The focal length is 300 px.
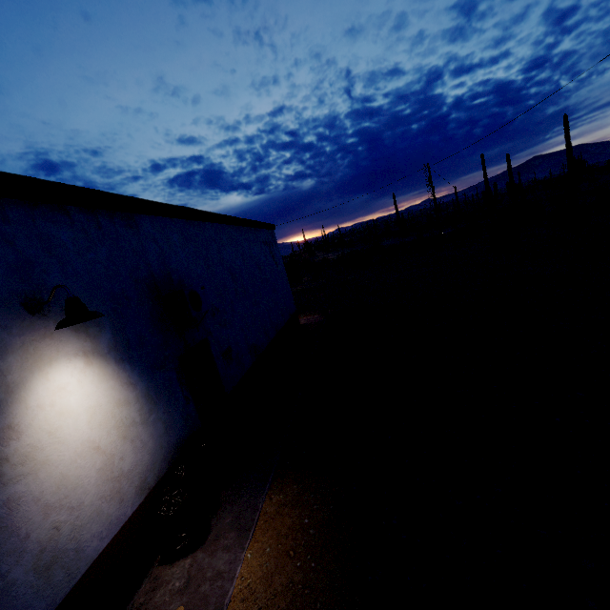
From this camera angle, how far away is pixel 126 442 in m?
4.06

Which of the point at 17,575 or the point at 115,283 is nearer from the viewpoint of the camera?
the point at 17,575

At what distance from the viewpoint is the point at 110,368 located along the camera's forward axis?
13.4ft

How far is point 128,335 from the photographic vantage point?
4512 mm

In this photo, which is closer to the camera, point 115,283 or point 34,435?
point 34,435

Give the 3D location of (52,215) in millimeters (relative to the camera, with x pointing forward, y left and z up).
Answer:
(3795, 3137, 1109)

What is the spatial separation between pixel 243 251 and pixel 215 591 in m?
8.27

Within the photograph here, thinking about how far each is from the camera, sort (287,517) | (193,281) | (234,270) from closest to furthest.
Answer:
1. (287,517)
2. (193,281)
3. (234,270)

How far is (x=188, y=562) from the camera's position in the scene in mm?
3906

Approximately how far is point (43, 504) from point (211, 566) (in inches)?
80.7

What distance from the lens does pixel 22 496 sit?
9.36 feet

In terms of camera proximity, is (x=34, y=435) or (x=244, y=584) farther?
(x=244, y=584)

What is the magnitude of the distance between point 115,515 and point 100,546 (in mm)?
313

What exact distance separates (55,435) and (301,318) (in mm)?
13630

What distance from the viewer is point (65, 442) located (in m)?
3.33

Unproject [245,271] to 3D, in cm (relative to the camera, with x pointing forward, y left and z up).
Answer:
(971, 190, 108)

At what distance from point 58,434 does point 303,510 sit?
3172mm

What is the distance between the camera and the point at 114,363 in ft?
13.7

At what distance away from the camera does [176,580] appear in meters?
3.71

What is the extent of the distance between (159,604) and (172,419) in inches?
87.5

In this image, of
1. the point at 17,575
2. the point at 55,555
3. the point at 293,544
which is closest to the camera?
the point at 17,575

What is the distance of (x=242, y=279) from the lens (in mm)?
9320

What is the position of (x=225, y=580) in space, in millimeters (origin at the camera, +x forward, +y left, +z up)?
(3547, 926, -3209)
